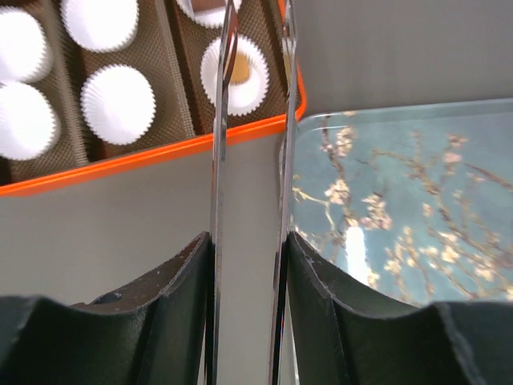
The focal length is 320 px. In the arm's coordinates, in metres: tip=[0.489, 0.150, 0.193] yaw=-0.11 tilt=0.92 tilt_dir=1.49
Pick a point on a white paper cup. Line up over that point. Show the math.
White paper cup: at (116, 96)
Going straight down, the gripper lands at: (256, 222)
Error right in the image ≈ -0.135 m
Error up in the image ≈ 0.120 m
Image right, in the arm's axes = (cos(yaw), sin(yaw)) = (cos(-0.11), sin(-0.11)) = (0.994, -0.110)
Image up, in the arm's axes = (-sin(yaw), cos(yaw)) = (0.110, 0.994)
Move = error right × image right + error up × image up = -0.135 × (0.994, -0.110) + 0.120 × (0.110, 0.994) = (-0.121, 0.134) m
New position = tip + move = (0.489, 0.150) + (-0.121, 0.134) = (0.368, 0.284) m
Length of the move = √((-0.121)² + 0.134²) = 0.181 m
Lined up before moving (within 0.02 m)? 0.181 ≥ 0.02, so no
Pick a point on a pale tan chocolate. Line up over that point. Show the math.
Pale tan chocolate: at (241, 67)
Going straight down, the gripper lands at: (256, 222)
Error right in the image ≈ -0.016 m
Error up in the image ≈ 0.151 m
Image right, in the arm's axes = (cos(yaw), sin(yaw)) = (cos(-0.11), sin(-0.11)) = (0.994, -0.110)
Image up, in the arm's axes = (-sin(yaw), cos(yaw)) = (0.110, 0.994)
Move = error right × image right + error up × image up = -0.016 × (0.994, -0.110) + 0.151 × (0.110, 0.994) = (0.001, 0.152) m
New position = tip + move = (0.489, 0.150) + (0.001, 0.152) = (0.490, 0.302) m
Length of the move = √(0.001² + 0.152²) = 0.152 m
Lined up before moving (within 0.02 m)? 0.152 ≥ 0.02, so no
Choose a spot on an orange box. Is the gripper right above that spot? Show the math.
Orange box: at (255, 130)
Going straight down, the gripper lands at: (256, 222)
Error right in the image ≈ -0.001 m
Error up in the image ≈ 0.085 m
Image right, in the arm's axes = (cos(yaw), sin(yaw)) = (cos(-0.11), sin(-0.11)) = (0.994, -0.110)
Image up, in the arm's axes = (-sin(yaw), cos(yaw)) = (0.110, 0.994)
Move = error right × image right + error up × image up = -0.001 × (0.994, -0.110) + 0.085 × (0.110, 0.994) = (0.008, 0.085) m
New position = tip + move = (0.489, 0.150) + (0.008, 0.085) = (0.497, 0.235) m
Length of the move = √(0.008² + 0.085²) = 0.085 m
Lined up (within 0.02 m)? 0.085 ≥ 0.02, so no
